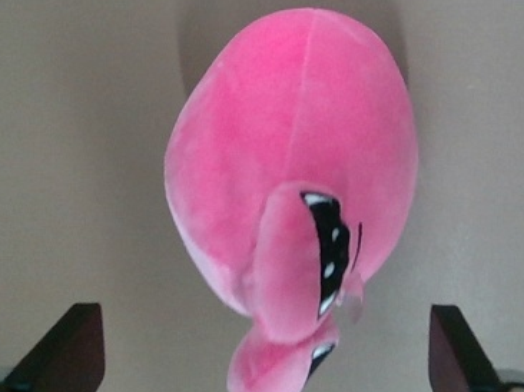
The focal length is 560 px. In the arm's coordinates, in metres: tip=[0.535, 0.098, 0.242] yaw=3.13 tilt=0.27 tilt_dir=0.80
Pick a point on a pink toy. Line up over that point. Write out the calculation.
Pink toy: at (291, 196)
Spot straight below the gripper: (300, 255)
Offset right in the picture ≈ -0.005 m
Offset up in the picture ≈ 0.019 m
Picture right, in the arm's axes = (cos(yaw), sin(yaw)) = (cos(3.13), sin(3.13)) = (-1.000, 0.012)
Picture up, in the arm's axes = (-sin(yaw), cos(yaw)) = (-0.012, -1.000)
Move = offset right × picture right + offset up × picture up = -0.005 × (-1.000, 0.012) + 0.019 × (-0.012, -1.000) = (0.005, -0.019) m
Goal = tip + move = (0.535, 0.098) + (0.005, -0.019) = (0.540, 0.079) m
Distance to move = √(0.005² + (-0.019)²) = 0.01965 m
Already lined up (within 0.02 m)? 0.01965 < 0.02, so yes
